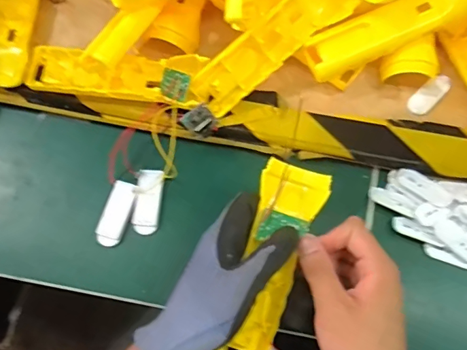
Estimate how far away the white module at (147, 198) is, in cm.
41.0
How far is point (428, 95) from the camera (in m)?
0.427
